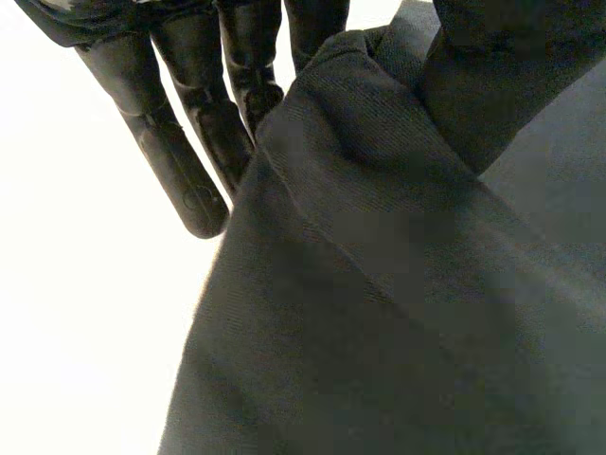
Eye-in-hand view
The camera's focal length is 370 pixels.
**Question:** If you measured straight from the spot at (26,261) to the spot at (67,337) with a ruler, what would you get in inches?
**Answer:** approx 4.8 inches

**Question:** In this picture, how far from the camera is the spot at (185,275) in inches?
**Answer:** Roughly 23.0 inches.

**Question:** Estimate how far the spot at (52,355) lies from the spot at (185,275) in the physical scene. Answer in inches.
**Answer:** 8.3 inches

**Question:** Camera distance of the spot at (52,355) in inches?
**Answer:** Close to 20.6 inches.

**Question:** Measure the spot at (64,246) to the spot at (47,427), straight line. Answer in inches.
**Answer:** Approximately 9.4 inches.

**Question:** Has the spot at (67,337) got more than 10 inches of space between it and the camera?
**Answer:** Yes.

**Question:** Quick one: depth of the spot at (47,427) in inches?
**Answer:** Maybe 19.2 inches.

